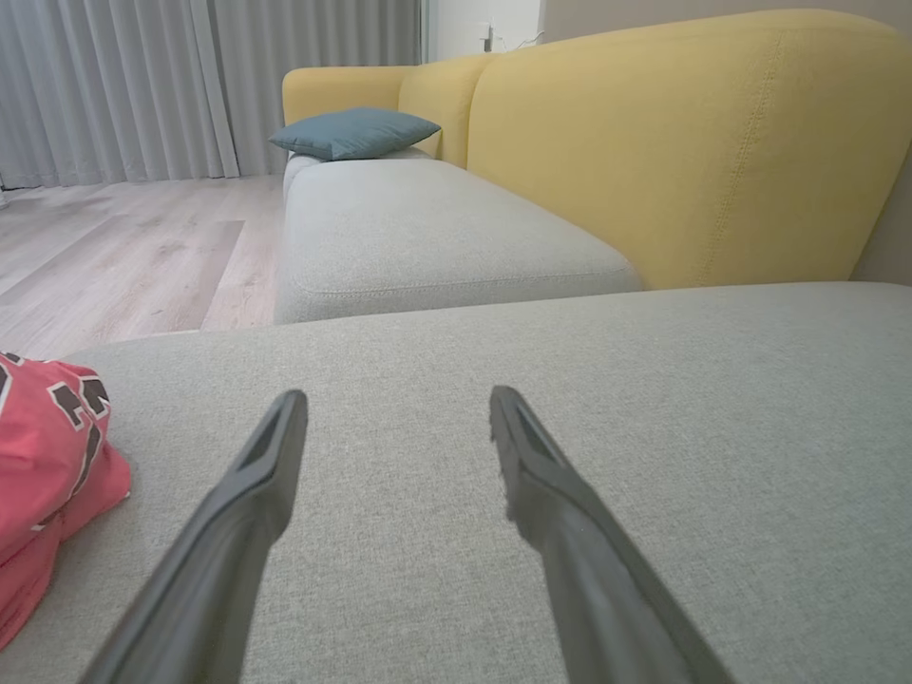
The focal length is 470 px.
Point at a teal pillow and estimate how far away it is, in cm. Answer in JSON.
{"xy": [363, 131], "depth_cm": 161.5}
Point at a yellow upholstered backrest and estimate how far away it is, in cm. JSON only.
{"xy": [705, 134], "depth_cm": 62.5}
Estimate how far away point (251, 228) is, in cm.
219.3
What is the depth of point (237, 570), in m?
0.07
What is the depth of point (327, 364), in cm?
38.2
